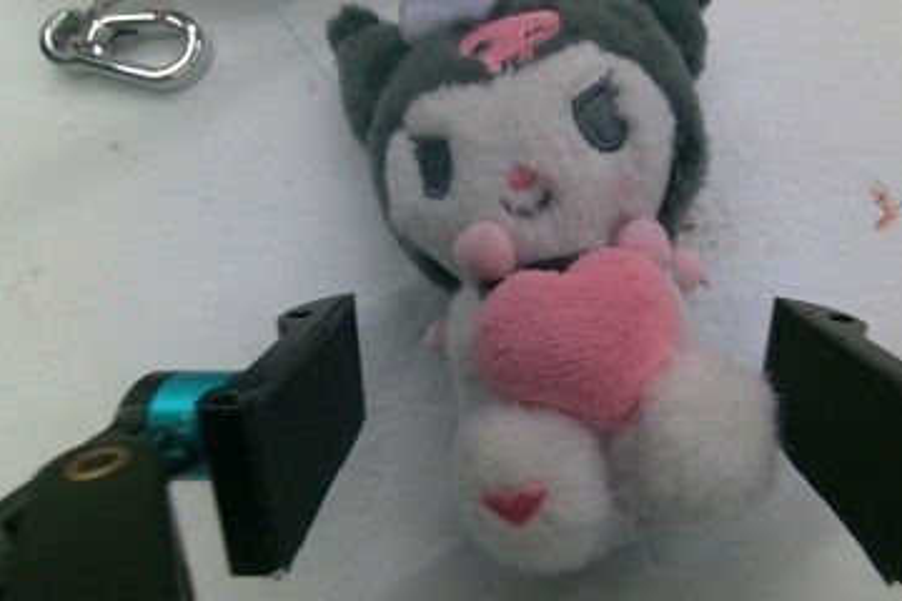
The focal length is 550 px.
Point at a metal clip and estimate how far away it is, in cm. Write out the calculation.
Location: (81, 33)
Opposite edges: (44, 32), (208, 56)
Size in the image = sqrt((208 - 44)^2 + (56 - 32)^2) = 166 px
Actual size ≈ 4.8 cm
Distance from the camera = focal length * actual size / size in the image = 550 * 4.8 / 166 = 15.9 cm
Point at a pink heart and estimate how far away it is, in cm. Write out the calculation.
Location: (580, 326)
Opposite edges: (488, 298), (667, 356)
Size in the image = sqrt((667 - 488)^2 + (356 - 298)^2) = 188 px
Actual size ≈ 2.7 cm
Distance from the camera = focal length * actual size / size in the image = 550 * 2.7 / 188 = 7.9 cm
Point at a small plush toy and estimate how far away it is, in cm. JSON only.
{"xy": [522, 98], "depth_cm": 8.7}
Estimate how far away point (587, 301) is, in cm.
7.5
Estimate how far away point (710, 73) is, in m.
0.14
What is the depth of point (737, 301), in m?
0.13
